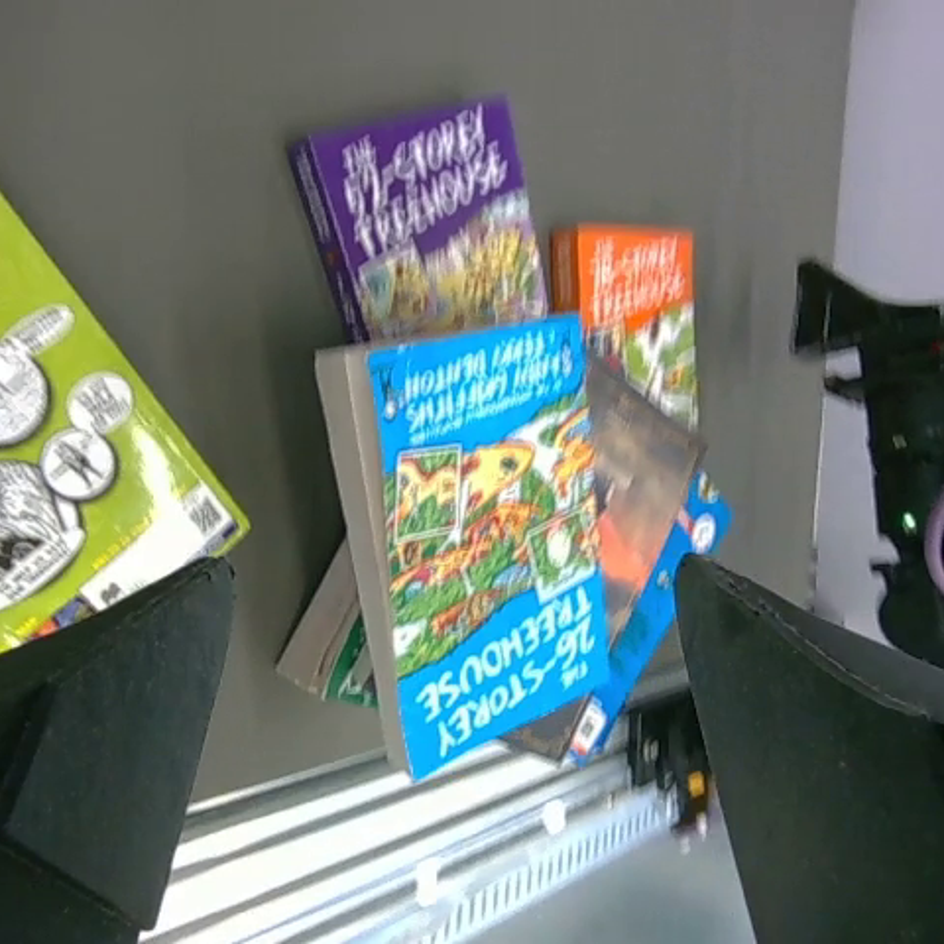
1. Suppose the orange book at (626, 276) stays put and the lime-green book at (6, 482) is blown toward it. Would the lime-green book at (6, 482) drift to the right in the photo?
Yes.
2. Using top-left origin pixel coordinates, which of the lime-green book at (6, 482) or the orange book at (626, 276) has the maximum vertical coordinate?
The lime-green book.
3. Which way must the camera pan, right or left, for the lime-green book at (6, 482) to leave the frame without ever passing the middle?
Right.
4. If y counts upward from the bottom of the image, does max(y of the lime-green book at (6, 482), y of the orange book at (626, 276)) equal the y of the lime-green book at (6, 482)?
No.
